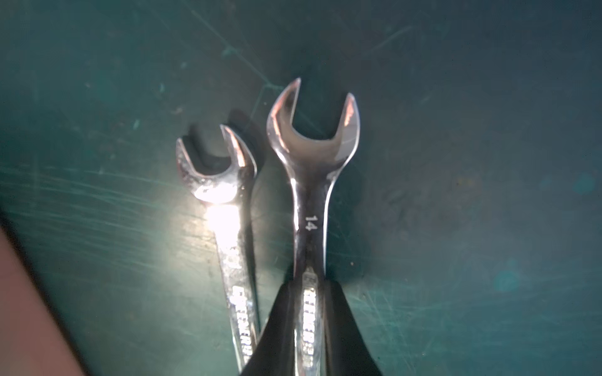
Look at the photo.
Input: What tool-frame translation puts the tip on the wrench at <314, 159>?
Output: 0.000m right, 0.063m up, 0.003m forward
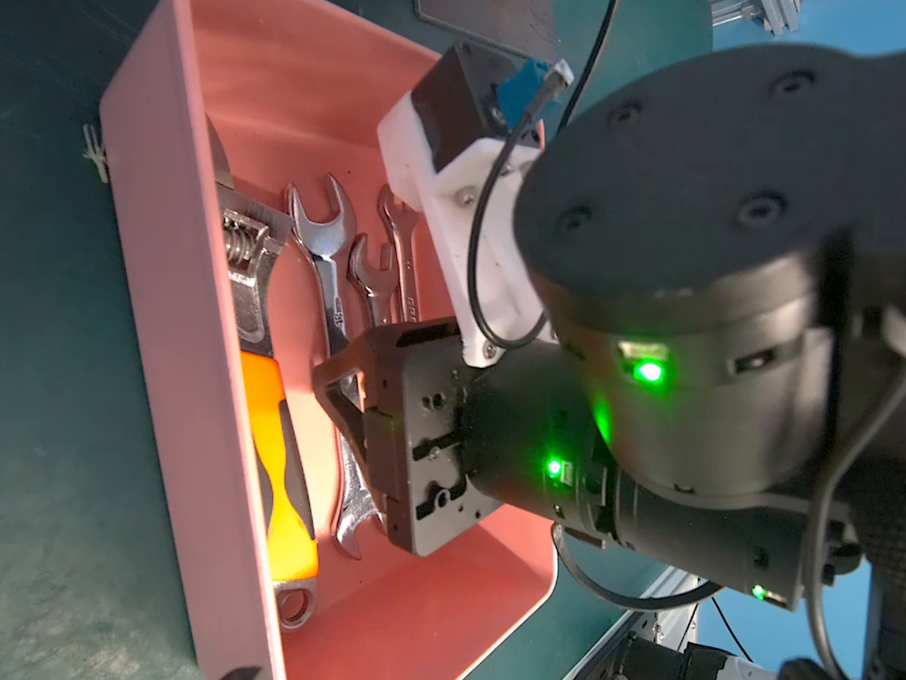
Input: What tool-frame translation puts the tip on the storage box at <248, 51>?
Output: 0.089m left, 0.095m up, 0.123m forward
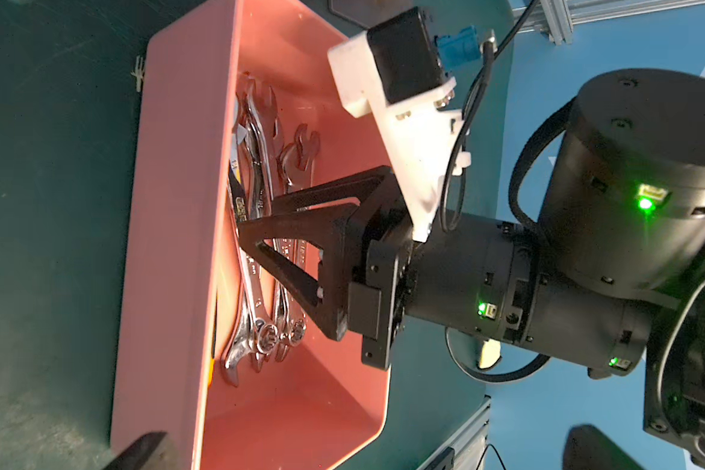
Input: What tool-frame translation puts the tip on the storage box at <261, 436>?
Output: 0.069m left, 0.152m down, 0.094m forward
